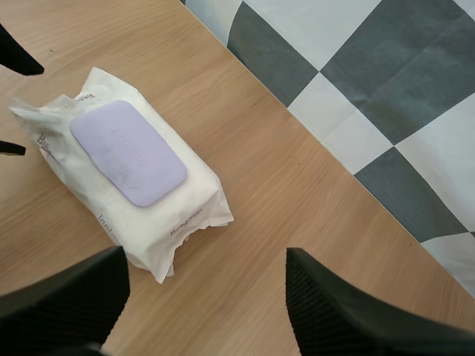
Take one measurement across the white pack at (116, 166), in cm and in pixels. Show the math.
Physical span ≈ 11.6 cm
Edges: (79, 199), (166, 124)
Span in pixels = sqrt((166 - 79)^2 + (199 - 124)^2) = 115 px
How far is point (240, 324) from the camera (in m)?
0.32
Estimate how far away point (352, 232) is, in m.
0.42
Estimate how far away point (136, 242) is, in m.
0.26
